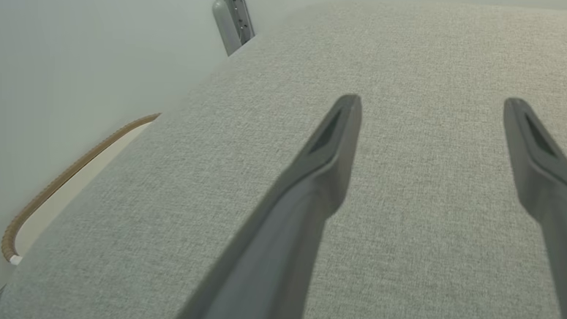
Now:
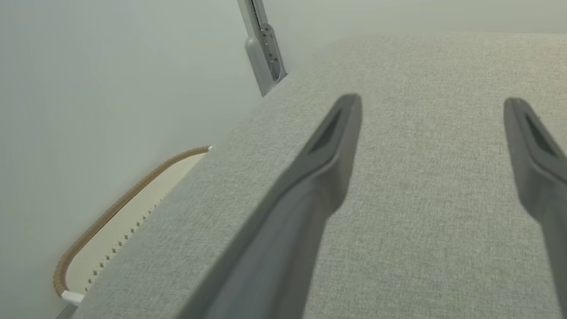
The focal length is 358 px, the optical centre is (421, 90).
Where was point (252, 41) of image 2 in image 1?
[219, 4]
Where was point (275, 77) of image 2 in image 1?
[243, 42]
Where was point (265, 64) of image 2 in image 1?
[234, 29]
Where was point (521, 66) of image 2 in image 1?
[494, 37]
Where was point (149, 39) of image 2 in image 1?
out of view
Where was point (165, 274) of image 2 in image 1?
[107, 235]
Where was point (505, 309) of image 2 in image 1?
[459, 273]
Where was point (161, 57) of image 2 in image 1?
[119, 16]
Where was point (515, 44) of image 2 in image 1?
[490, 15]
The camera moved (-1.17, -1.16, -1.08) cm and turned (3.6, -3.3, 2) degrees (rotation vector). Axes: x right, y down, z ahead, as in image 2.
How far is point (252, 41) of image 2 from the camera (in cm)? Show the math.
Same point in image 1: (219, 4)
Lens distortion: small
Without the rotation = (219, 4) rotated by (-3.6, 3.3, -2) degrees = (245, 36)
Disparity in x = 245 − 252 = -7 px, too small to triangulate
Estimated depth ≈ 90.1 cm
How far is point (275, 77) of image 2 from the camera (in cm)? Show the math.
Same point in image 1: (243, 42)
Lens distortion: small
Without the rotation = (243, 42) rotated by (-3.6, 3.3, -2) degrees = (268, 71)
Disparity in x = 268 − 275 = -7 px, too small to triangulate
Estimated depth ≈ 101.4 cm
